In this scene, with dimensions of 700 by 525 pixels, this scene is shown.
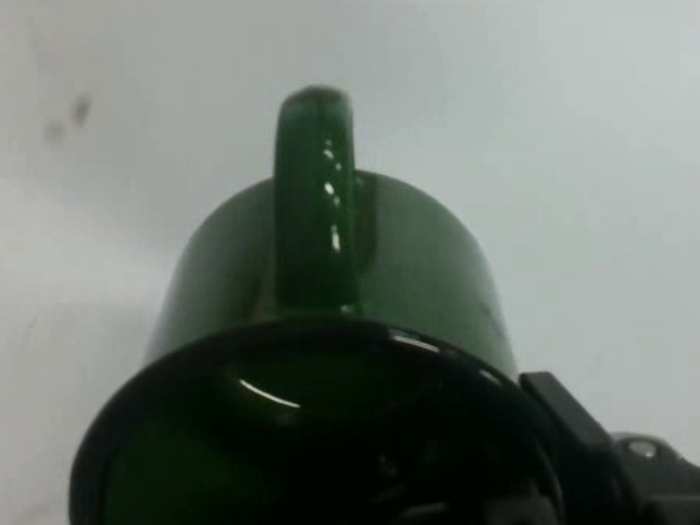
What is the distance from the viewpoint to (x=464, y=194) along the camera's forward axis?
0.342m

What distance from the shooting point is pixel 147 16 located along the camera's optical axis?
1.099 feet

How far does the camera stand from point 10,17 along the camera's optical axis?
33.0cm

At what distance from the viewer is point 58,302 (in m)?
0.327

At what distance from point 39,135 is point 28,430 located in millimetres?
101

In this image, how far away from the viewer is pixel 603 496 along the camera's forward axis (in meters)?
0.139

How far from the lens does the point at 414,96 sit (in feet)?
1.115

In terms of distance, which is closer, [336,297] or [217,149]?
[336,297]

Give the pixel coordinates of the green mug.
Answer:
(330, 333)

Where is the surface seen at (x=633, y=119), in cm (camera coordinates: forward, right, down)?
(34.8, 10.4, -5.3)

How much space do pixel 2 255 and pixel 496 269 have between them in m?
0.172

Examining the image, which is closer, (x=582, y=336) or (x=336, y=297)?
(x=336, y=297)

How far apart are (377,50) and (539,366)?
0.128 m

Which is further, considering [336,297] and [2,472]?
[2,472]

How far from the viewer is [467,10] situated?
0.345 m

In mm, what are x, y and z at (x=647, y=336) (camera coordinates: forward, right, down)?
(345, 109, 27)

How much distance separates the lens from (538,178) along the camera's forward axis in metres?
0.344

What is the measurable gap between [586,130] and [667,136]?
3.1 cm
